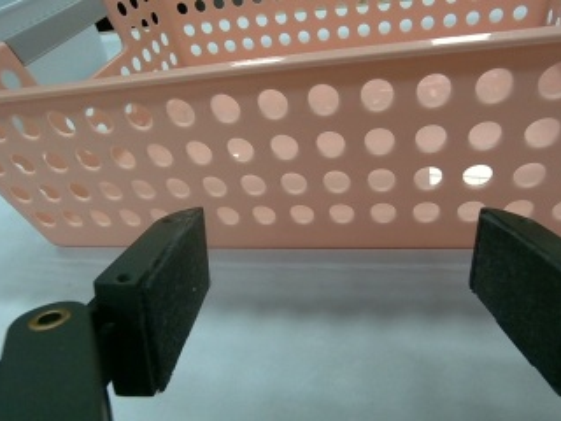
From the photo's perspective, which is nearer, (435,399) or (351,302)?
(435,399)

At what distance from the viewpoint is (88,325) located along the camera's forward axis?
6.4 centimetres

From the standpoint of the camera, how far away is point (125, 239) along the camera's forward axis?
0.180 m

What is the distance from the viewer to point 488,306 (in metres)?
0.088

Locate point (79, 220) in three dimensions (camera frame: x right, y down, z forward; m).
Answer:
(-0.089, 0.004, 0.176)

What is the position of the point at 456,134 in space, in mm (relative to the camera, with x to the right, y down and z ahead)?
(51, -22, 107)

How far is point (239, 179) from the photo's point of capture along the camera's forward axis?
0.451 feet

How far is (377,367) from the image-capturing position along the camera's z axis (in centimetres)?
12.0

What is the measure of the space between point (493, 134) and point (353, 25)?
7.89 inches

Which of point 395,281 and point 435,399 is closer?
point 435,399

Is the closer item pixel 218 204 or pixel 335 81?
pixel 335 81

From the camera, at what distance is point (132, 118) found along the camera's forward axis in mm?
129

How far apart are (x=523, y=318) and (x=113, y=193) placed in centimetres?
14.5

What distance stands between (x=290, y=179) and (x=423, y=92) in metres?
0.052

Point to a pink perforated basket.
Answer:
[360, 123]

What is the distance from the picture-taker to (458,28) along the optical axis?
256 millimetres

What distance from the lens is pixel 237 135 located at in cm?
12.3

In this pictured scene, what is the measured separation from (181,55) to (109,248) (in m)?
0.191
